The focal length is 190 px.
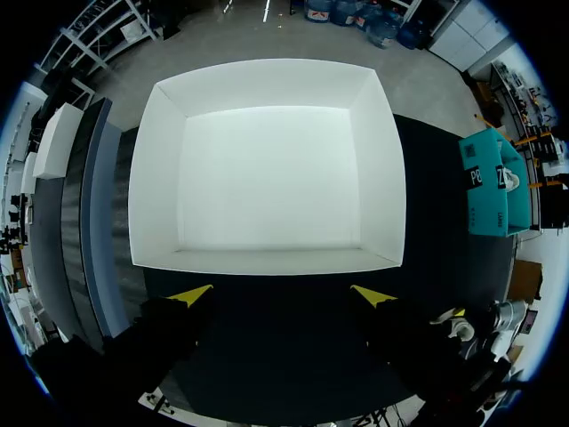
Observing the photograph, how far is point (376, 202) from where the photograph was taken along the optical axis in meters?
0.280

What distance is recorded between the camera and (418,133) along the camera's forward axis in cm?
35.0

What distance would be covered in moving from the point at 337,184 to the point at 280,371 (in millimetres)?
451

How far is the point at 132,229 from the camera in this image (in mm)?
206

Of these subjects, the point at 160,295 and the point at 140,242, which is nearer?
the point at 140,242

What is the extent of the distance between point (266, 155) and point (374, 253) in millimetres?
266

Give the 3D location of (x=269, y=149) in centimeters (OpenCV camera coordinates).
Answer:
(-2.5, -13.3, 34.6)

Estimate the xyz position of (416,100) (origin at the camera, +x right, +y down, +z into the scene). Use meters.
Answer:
(0.355, -0.313, 0.329)

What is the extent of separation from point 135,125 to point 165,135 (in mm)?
209

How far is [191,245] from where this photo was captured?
1.134 ft

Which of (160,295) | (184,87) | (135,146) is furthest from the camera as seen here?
(160,295)

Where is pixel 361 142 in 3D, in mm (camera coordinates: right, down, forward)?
(149, -142, 315)

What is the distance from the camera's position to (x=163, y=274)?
346mm

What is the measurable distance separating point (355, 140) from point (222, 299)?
42.2 cm

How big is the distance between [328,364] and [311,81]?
0.606m

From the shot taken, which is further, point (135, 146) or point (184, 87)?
point (184, 87)

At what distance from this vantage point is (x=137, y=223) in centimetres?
21.7

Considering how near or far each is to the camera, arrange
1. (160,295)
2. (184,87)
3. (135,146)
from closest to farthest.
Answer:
(135,146) → (184,87) → (160,295)

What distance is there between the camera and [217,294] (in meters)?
0.346

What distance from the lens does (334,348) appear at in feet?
1.134

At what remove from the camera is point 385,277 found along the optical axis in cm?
34.7

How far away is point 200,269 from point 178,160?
0.837 ft

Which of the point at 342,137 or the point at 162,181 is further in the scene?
the point at 342,137
